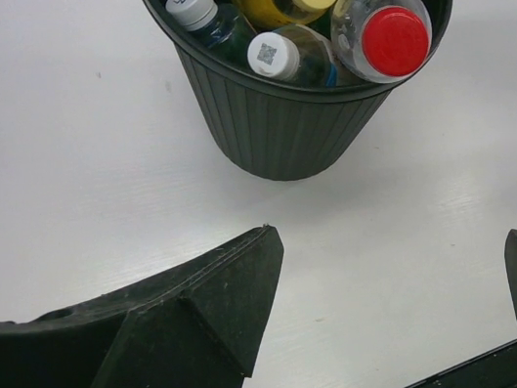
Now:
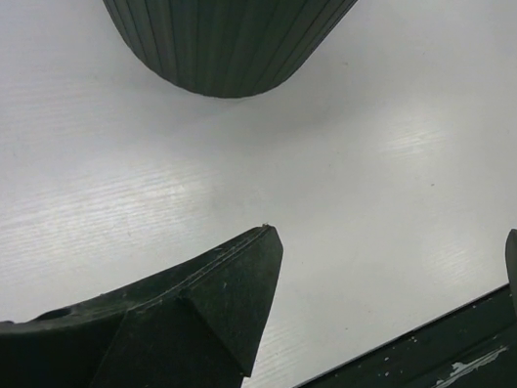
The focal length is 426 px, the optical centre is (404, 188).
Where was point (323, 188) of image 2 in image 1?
[359, 250]
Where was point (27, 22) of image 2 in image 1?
[154, 136]
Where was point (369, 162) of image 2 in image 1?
[398, 228]
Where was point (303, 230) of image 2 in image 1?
[343, 284]
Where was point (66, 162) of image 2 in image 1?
[172, 233]
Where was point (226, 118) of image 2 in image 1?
[284, 196]
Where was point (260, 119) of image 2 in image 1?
[310, 196]
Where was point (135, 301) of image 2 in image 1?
on the gripper
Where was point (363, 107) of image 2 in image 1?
[392, 182]
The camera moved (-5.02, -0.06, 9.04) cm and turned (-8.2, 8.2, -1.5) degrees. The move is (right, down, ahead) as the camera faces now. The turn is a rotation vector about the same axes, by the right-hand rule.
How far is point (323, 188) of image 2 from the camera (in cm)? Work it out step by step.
Match in image 1: (359, 250)
Lens distortion: small
With the camera's turn undone = (359, 250) rotated by (8.2, -8.2, 1.5) degrees = (296, 187)
Shift in x = 296 - 323 = -27 px
Pixels from centre = 296 - 404 = -108 px
Depth = (focal length * move right - pixels from centre * move ahead) / shift = (426 * (-5.02) - (-108) * 9.04) / (-27) = (-2138.52 - (-976.32)) / (-27) = -1162.2 / (-27) = 43.0 cm
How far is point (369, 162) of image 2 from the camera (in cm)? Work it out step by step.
Match in image 1: (398, 228)
Lens distortion: small
With the camera's turn undone = (398, 228) rotated by (8.2, -8.2, 1.5) degrees = (336, 166)
Shift in x = 336 - 369 = -33 px
Pixels from centre = 336 - 404 = -68 px
Depth = (focal length * move right - pixels from centre * move ahead) / shift = (426 * (-5.02) - (-68) * 9.04) / (-33) = (-2138.52 - (-614.72)) / (-33) = -1523.8 / (-33) = 46.2 cm
